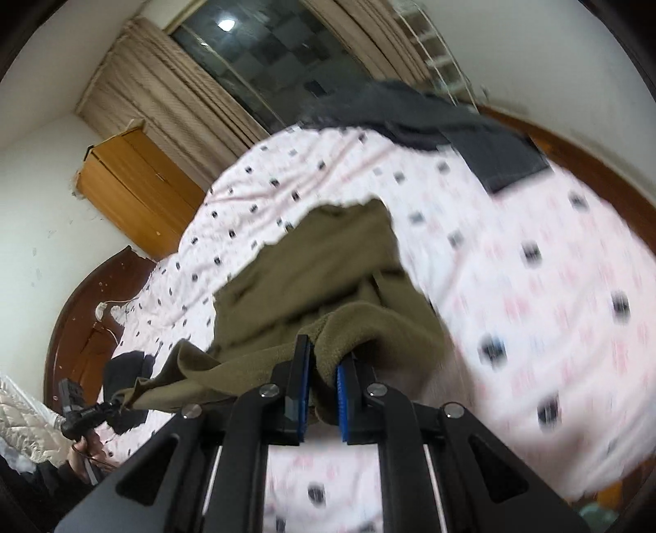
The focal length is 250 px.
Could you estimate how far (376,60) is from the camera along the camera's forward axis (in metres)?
1.380

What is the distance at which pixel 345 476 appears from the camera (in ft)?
0.747

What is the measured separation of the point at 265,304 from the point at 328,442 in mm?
301

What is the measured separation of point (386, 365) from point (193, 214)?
2.149 m

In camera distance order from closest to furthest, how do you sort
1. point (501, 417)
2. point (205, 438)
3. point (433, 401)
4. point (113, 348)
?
point (205, 438)
point (501, 417)
point (433, 401)
point (113, 348)

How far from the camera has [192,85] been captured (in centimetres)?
139.2

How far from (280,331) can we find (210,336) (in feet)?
1.175

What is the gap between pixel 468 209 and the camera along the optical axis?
35.1 centimetres

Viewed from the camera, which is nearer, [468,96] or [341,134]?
[341,134]

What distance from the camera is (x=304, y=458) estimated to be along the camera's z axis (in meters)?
0.269

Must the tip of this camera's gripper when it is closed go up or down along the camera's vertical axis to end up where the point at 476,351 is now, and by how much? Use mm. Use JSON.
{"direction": "down", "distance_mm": 45}

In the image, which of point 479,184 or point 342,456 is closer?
point 342,456

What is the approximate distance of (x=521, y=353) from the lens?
19.0 centimetres

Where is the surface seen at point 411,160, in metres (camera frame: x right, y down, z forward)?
(0.219, -0.285, 0.555)

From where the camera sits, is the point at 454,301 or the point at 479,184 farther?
the point at 479,184

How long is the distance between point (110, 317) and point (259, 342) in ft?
5.098

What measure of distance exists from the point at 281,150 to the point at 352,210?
1.656ft

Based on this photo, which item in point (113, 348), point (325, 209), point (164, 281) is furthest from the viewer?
point (113, 348)

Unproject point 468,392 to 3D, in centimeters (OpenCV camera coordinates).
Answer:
(15.0, 11.9, 21.0)

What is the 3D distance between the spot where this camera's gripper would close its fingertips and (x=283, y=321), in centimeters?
33.3

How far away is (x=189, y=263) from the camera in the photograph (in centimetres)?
93.6

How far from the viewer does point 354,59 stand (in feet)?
4.754

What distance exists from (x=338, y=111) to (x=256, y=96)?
142.5cm

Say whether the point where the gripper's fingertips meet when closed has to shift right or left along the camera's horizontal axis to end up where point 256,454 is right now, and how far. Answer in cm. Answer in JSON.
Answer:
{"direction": "left", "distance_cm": 1.8}

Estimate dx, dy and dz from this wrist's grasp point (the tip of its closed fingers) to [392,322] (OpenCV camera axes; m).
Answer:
(0.035, -0.013, -0.004)

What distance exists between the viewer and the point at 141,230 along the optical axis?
1635 millimetres

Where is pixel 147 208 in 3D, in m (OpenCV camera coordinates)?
(-1.282, -0.499, 1.498)
